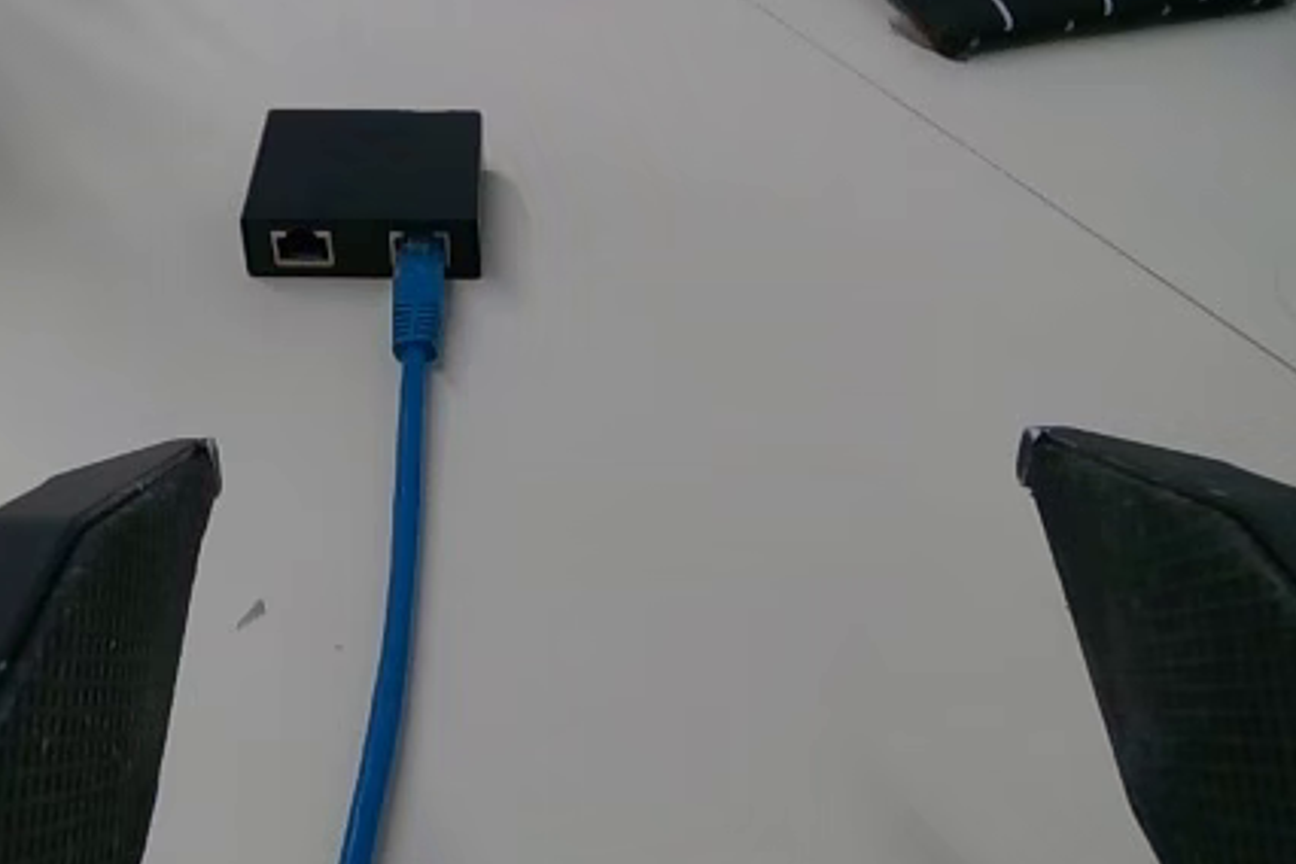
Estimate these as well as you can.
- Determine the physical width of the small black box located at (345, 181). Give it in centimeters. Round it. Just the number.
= 5
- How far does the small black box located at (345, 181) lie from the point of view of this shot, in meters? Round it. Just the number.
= 0.28
